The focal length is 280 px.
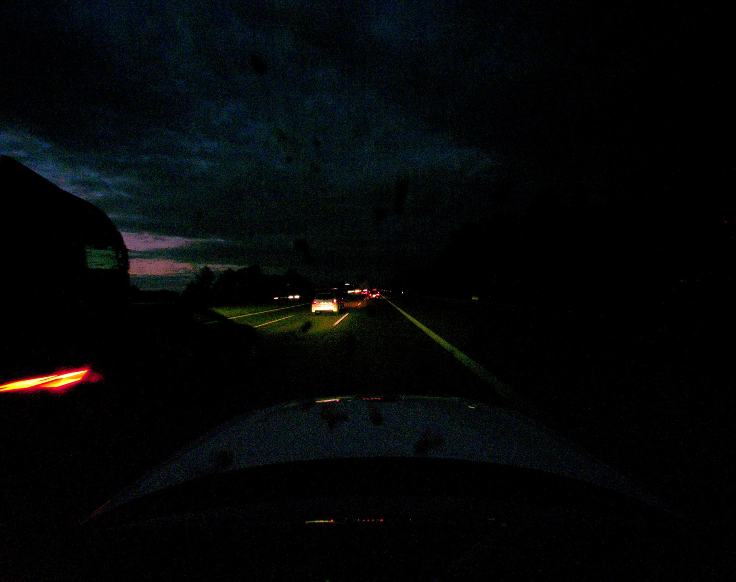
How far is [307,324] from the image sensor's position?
13.3 meters

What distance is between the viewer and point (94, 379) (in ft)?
7.73

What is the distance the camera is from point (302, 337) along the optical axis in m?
9.27

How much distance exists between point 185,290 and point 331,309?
45958mm

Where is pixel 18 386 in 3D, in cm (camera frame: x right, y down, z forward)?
(-245, 66, 191)

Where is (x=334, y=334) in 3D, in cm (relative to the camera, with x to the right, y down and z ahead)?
(-137, 158, 977)

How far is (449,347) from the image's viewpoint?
733 centimetres

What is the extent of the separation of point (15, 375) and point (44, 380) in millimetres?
145

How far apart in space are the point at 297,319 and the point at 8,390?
1408cm

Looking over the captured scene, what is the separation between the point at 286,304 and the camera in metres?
30.3

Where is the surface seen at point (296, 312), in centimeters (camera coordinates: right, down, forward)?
(-589, 177, 2109)

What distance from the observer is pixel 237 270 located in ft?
221

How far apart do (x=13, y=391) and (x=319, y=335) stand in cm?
789

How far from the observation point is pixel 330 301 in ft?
54.2

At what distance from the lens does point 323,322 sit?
537 inches

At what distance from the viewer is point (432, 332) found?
9748mm
